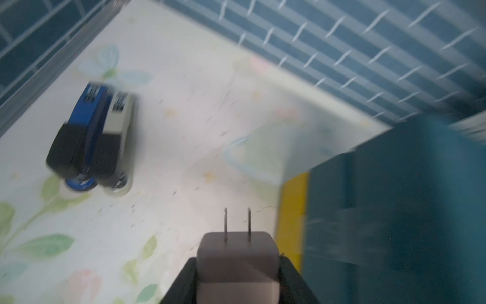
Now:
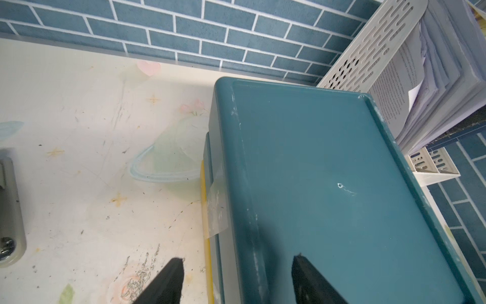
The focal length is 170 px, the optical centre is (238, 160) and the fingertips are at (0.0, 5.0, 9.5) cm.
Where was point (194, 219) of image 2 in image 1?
[267, 223]
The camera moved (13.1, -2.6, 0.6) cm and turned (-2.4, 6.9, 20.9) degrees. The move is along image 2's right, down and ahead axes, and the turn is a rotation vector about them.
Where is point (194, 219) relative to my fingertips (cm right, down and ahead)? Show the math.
Match in image 1: (267, 223)
Lens distortion: small
Corrected for the turn = (267, 223) rotated by (2.4, -6.9, -20.9) degrees = (265, 204)
Disparity in x = 265 - 194 = 71 px
Pixels from centre = 265 - 238 = 27 px
Depth = (focal length * move right - pixels from centre * move ahead) / disparity = (170 * 13.1 - 27 * 0.6) / 71 = (2227 - 16.2) / 71 = 2210.8 / 71 = 31.1 cm
Right of the camera: about -8.0 cm
Down from the camera: about 10.0 cm
Offset = (right, down, depth) - fingertips = (-8.0, 10.0, 31.1) - (0.0, 5.0, 9.5) = (-8.0, 5.0, 21.6) cm
Between the fingers? no
